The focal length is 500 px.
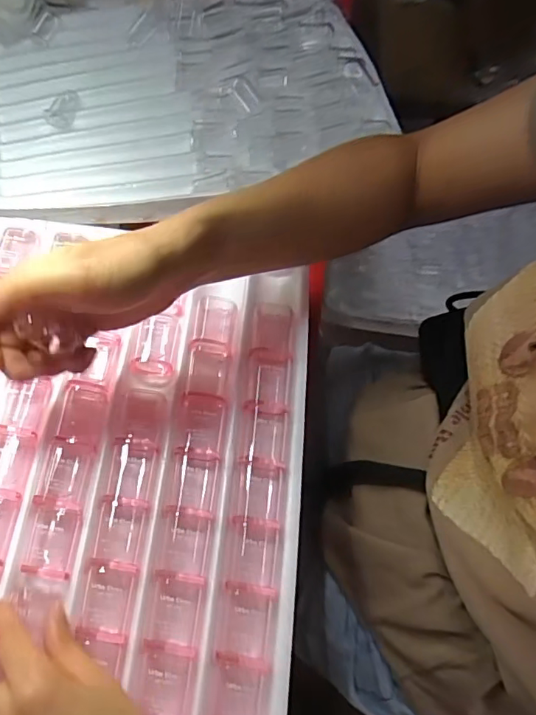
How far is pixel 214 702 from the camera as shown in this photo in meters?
0.262

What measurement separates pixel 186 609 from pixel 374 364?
0.322m

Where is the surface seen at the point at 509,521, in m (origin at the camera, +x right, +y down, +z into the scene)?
(0.121, 0.092, 0.292)

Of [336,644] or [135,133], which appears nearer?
[336,644]

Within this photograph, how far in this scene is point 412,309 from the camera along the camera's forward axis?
2.886 ft

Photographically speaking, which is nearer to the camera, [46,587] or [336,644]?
[46,587]

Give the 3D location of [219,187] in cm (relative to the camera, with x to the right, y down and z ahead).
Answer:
(-5.3, -14.5, 47.4)

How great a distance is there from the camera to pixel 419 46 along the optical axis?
4.424 ft

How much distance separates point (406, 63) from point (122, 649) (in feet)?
4.660

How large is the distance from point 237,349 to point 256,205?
0.355 feet

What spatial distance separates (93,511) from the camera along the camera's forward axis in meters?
0.297

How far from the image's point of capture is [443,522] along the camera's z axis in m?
0.327

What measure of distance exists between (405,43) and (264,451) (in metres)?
1.262

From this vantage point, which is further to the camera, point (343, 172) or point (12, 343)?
point (343, 172)

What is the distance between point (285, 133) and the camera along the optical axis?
20.04 inches

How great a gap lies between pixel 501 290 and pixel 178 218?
19.0 cm

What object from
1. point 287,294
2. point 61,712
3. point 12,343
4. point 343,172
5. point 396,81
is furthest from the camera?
point 396,81

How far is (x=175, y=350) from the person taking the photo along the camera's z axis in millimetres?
366

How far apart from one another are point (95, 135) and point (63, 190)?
0.259ft

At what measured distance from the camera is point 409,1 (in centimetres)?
126.5

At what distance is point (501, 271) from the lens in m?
0.902

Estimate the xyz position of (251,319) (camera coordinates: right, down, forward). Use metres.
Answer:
(-0.019, -0.024, 0.391)

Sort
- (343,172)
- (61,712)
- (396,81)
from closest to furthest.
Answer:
(61,712), (343,172), (396,81)
